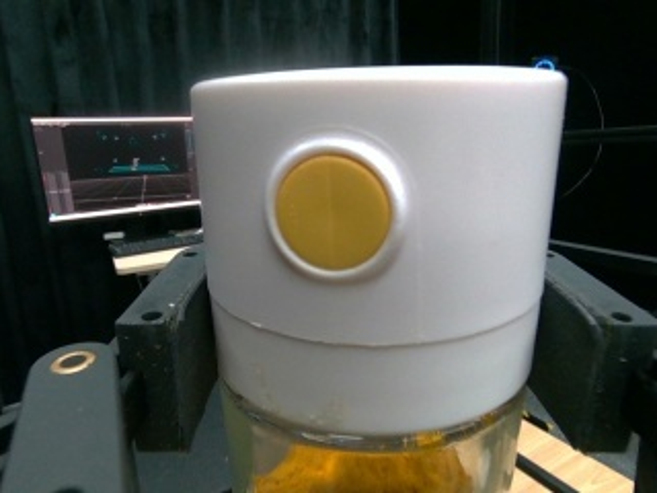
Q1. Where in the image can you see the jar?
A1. <376, 255>

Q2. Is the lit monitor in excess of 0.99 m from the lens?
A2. yes

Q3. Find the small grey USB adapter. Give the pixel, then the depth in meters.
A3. no small grey USB adapter in view

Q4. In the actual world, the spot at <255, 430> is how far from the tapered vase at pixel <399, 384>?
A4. not in the image

